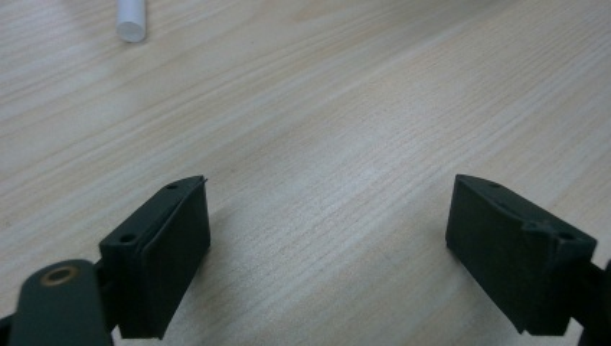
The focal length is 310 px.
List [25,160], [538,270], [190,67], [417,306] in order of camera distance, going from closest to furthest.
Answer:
[538,270], [417,306], [25,160], [190,67]

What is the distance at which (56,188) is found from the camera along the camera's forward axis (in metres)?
0.109

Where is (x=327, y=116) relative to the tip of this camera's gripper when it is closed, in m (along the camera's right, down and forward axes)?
(-0.001, -0.030, 0.015)

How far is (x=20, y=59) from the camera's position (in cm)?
14.0

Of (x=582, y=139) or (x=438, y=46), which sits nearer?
(x=582, y=139)

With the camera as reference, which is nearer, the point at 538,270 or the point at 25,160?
the point at 538,270

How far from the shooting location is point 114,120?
0.124m

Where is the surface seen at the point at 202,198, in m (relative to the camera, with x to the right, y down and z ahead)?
(-0.027, 0.007, 0.084)

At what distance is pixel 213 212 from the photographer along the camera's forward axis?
106 mm

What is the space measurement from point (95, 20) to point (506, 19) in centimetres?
21.0

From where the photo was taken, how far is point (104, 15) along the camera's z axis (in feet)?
0.516

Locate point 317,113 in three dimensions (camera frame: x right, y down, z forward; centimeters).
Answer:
(0.6, -2.4, 12.7)

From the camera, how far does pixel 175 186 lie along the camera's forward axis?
8.1 cm

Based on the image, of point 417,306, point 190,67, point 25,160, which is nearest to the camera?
point 417,306

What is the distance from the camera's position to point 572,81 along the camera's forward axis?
5.50 inches

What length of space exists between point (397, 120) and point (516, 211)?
6.6 cm

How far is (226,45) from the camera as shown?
0.147 meters

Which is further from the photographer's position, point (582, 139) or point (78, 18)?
point (78, 18)

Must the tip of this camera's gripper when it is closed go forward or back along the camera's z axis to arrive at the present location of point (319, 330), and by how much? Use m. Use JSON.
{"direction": "back", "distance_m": 0.024}

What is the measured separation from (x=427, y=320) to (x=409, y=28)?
13.4 centimetres

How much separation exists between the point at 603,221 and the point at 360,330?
9.3 centimetres

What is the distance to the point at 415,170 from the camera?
11.5cm

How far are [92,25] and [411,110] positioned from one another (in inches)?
6.23

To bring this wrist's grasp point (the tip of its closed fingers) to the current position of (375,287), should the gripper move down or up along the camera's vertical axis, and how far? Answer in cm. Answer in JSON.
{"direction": "down", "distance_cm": 2.8}

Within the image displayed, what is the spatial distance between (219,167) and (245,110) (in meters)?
0.028

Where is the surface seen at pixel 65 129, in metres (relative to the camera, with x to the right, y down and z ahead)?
(-0.094, -0.017, 0.122)

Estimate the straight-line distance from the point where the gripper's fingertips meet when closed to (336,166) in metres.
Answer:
0.009
